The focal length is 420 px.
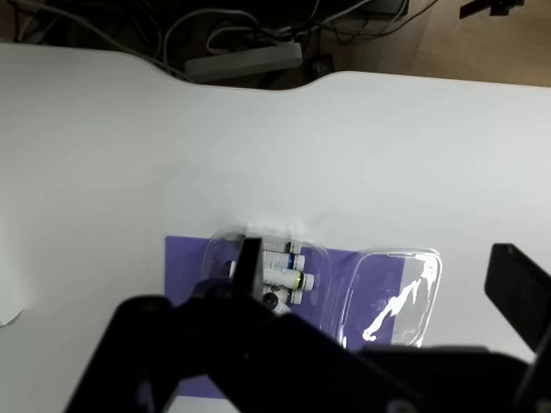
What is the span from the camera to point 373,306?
1.953 ft

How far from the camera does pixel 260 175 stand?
54.6 centimetres

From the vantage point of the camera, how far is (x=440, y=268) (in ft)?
1.898

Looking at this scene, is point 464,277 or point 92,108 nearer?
point 92,108

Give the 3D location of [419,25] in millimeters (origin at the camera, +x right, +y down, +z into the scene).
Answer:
(421, -530, 1212)

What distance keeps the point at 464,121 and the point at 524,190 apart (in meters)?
0.129

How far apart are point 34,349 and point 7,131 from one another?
0.317 m

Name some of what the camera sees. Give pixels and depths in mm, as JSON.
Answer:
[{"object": "lid", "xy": [383, 292], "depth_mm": 589}]

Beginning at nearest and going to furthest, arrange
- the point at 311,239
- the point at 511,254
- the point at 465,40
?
the point at 511,254 → the point at 311,239 → the point at 465,40

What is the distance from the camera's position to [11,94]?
52.7 cm

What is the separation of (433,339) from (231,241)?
332mm

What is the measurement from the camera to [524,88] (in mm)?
506

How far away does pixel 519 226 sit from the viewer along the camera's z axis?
1.831 ft

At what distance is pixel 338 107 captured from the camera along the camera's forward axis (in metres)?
0.518

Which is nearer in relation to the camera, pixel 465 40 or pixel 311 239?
pixel 311 239

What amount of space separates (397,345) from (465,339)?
0.336ft

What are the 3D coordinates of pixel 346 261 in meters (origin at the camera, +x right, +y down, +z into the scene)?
(0.099, 0.076, 0.576)

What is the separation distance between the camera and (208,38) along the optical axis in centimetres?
123.2
